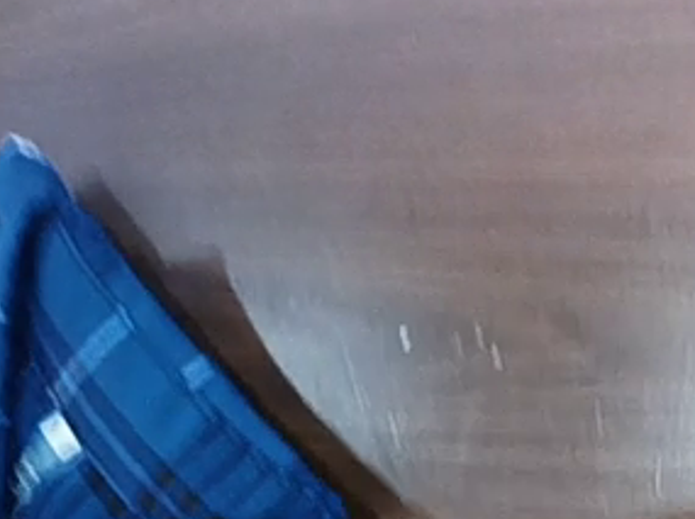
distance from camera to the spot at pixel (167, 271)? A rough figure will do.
About 11 inches.
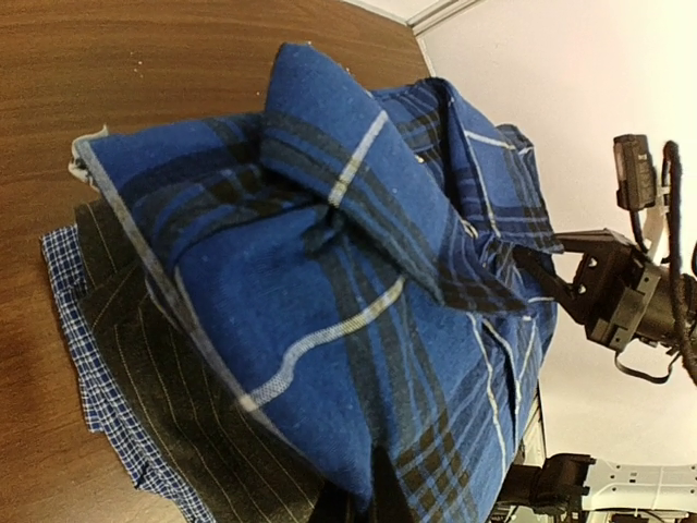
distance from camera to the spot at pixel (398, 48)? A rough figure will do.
About 19 inches.
